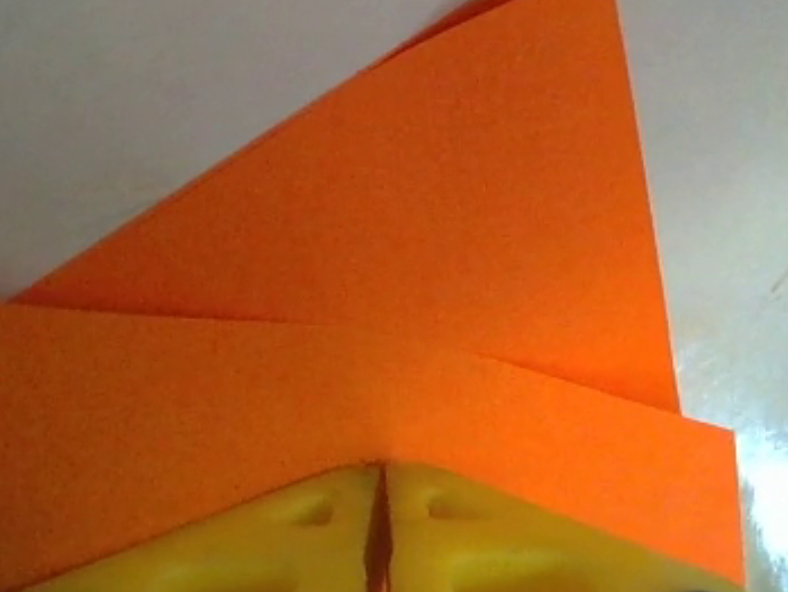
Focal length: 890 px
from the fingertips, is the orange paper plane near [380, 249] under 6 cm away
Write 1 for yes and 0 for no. 1
